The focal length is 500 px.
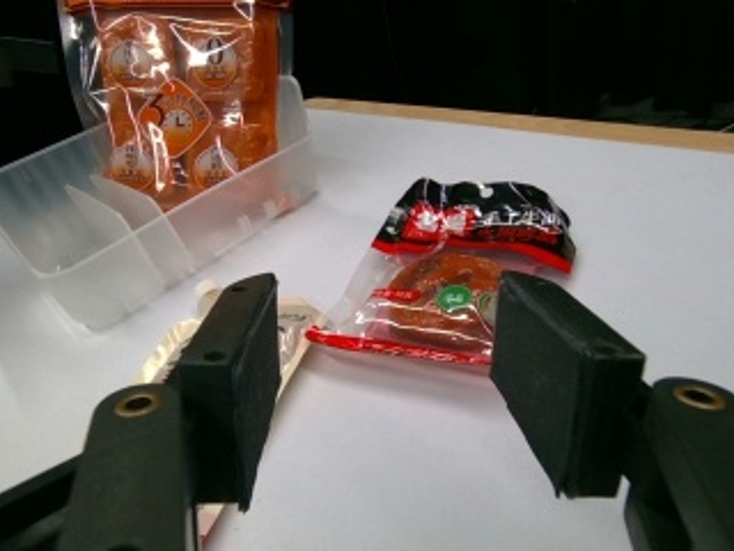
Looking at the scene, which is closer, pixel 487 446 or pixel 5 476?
pixel 487 446

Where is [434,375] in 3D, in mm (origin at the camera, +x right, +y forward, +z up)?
(31, 233, -46)

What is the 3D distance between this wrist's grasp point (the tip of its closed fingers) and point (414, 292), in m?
0.139

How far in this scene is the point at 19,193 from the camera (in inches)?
14.62

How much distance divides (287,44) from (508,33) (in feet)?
4.395

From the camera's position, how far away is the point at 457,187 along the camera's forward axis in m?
0.328

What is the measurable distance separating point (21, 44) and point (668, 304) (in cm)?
48.3

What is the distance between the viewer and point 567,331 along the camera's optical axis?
7.8 cm

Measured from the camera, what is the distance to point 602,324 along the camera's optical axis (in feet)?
0.263

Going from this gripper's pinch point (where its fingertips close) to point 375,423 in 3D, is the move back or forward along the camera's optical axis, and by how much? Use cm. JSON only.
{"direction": "forward", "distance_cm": 10.6}

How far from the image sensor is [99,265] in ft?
0.984

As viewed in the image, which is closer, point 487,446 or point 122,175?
point 487,446

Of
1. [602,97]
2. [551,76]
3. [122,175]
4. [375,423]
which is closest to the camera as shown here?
[375,423]

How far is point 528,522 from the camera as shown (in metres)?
0.172

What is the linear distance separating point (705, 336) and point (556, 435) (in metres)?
0.182

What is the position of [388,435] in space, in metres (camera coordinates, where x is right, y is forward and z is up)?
(0.009, 0.212, -0.068)

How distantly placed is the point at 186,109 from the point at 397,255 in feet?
0.697

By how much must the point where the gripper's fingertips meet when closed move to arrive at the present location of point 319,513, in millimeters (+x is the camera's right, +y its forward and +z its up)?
(-22, 77, -85)

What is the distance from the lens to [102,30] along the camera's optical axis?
375 mm

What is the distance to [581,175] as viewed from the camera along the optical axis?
351mm

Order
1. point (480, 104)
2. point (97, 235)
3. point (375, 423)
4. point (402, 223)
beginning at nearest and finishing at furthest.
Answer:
point (375, 423), point (402, 223), point (97, 235), point (480, 104)

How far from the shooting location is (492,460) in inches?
7.60

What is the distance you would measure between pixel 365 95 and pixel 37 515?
164.9cm

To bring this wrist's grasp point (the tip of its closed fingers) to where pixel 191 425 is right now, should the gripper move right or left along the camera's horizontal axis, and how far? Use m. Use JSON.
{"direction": "left", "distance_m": 0.029}

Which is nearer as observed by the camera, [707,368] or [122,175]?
[707,368]

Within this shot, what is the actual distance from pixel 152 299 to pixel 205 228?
0.061 metres

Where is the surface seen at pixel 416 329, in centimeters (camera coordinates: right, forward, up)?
(2.3, 23.5, -2.5)
